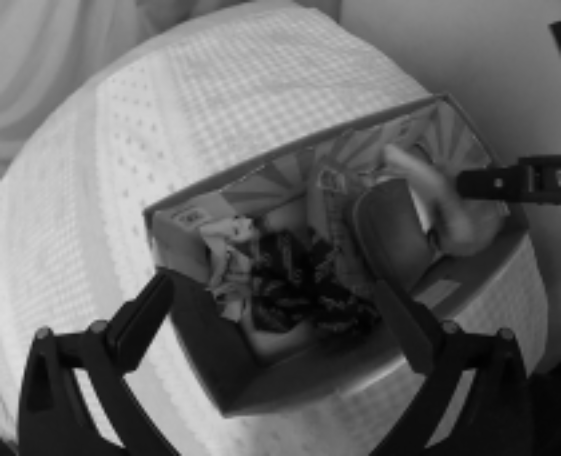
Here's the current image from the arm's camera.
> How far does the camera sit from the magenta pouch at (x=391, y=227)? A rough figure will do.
17 cm
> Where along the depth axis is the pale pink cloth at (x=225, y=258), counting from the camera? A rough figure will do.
18 cm
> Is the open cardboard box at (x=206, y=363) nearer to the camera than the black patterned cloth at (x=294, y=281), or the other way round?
The open cardboard box
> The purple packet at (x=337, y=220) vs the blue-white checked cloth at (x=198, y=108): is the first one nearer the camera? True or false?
True
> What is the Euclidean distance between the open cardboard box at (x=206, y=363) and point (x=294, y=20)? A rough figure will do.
59 cm
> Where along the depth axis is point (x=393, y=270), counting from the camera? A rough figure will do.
17 cm
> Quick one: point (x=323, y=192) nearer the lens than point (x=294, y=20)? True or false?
True
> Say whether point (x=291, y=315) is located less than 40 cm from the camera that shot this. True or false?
True
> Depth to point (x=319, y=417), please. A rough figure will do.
17 cm
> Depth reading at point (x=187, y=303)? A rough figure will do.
15 cm
